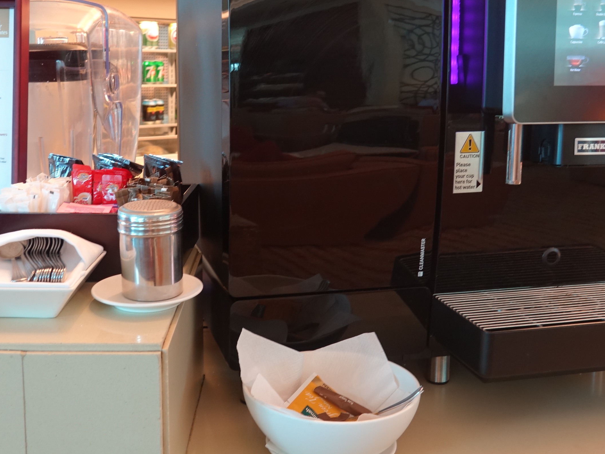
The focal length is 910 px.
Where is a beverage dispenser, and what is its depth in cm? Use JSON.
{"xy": [447, 145], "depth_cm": 114.2}
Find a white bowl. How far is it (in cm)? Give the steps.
Location: (334, 434)
Opposite edges: (266, 437), (412, 419)
Span in pixels = √((412 - 266)² + (437 - 419)²) = 147 px
Real span ≈ 15.9 cm
Distance from the camera = focal length · real span / span in pixels = 910 · 15.9 / 147 = 98.4 cm
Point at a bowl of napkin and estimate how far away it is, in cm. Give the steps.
Location: (340, 377)
Opposite edges: (242, 379), (413, 417)
Span in pixels = √((413 - 242)² + (417 - 379)²) = 175 px
Real span ≈ 20.4 cm
Distance from the camera = focal length · real span / span in pixels = 910 · 20.4 / 175 = 106.1 cm
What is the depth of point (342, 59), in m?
1.09
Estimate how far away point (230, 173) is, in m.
1.07
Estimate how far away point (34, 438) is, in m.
0.92
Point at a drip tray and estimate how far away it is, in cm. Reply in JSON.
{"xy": [573, 326], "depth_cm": 107.3}
